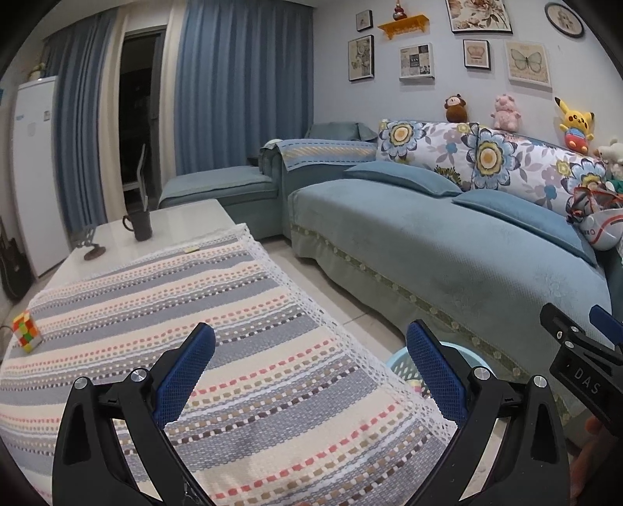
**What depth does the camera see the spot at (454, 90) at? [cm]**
Approximately 104.9 centimeters.

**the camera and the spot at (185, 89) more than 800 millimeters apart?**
Yes.

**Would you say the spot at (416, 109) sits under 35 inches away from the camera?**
No.

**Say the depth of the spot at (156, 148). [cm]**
Approximately 176.8 centimeters.

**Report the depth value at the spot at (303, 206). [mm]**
Approximately 1182 millimeters.

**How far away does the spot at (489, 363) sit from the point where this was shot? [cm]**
Approximately 48.7 centimeters.

